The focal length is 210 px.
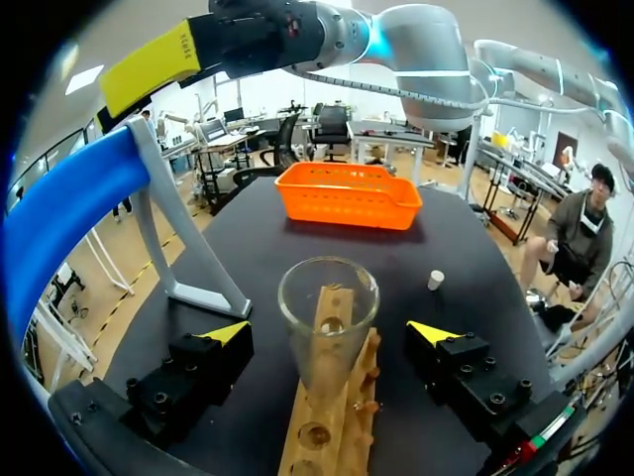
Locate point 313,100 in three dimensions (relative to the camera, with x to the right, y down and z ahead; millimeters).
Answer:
(-339, -3484, 4081)

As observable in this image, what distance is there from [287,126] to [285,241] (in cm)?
107.5

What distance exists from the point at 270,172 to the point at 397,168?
2.62 m

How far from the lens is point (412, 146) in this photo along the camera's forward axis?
1.45 metres

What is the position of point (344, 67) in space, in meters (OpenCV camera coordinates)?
(0.370, -4.079, 3.451)

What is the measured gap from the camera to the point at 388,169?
2.11 meters

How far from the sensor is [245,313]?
25.7 cm

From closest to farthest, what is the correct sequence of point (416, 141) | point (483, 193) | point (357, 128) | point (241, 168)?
point (416, 141) → point (357, 128) → point (241, 168) → point (483, 193)

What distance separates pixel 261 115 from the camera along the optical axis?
4.45 meters

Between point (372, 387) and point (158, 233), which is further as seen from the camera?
point (158, 233)

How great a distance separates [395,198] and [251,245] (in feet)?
1.16

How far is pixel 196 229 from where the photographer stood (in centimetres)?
19.1

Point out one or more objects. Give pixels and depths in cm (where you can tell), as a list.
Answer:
- wooden rack (334,427): 10.1 cm
- clear glass test tube (327,315)

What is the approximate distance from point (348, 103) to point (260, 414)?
17.158 feet

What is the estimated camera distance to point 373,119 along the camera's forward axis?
3063mm

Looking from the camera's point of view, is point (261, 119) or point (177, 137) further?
point (261, 119)

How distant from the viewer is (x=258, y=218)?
457mm

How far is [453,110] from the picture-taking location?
0.17 m
